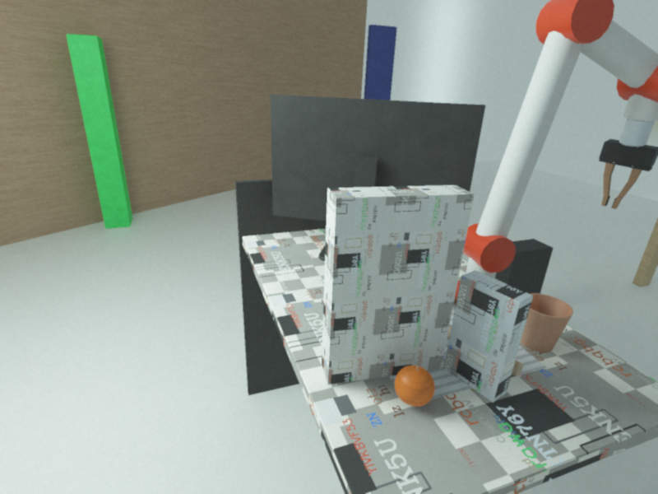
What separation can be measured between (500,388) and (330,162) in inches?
26.80

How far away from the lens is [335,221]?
0.53 meters

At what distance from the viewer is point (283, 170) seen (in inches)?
42.89

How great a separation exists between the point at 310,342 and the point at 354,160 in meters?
0.51

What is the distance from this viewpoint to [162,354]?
1.67 meters

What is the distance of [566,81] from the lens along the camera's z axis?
705mm

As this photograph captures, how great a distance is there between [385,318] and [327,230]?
0.17 metres

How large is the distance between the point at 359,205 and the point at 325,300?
0.18m

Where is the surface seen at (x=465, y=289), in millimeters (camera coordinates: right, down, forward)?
(216, 67, 614)

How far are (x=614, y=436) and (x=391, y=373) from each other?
329mm

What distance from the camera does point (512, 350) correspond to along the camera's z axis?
1.936 ft

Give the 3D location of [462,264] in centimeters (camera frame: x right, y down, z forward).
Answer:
(37.5, 5.0, 109.0)

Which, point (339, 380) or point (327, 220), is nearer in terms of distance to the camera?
point (327, 220)

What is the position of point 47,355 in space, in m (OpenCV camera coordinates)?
(-1.189, 0.457, 1.642)

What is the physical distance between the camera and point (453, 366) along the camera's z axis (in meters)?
0.67

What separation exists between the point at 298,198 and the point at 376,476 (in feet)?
2.51

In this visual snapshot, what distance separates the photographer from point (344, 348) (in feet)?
2.03

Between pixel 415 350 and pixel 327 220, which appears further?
pixel 415 350

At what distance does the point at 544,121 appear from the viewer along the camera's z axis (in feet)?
2.38

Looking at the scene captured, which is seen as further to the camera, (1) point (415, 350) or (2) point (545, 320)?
(2) point (545, 320)

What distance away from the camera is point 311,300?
88.3 centimetres
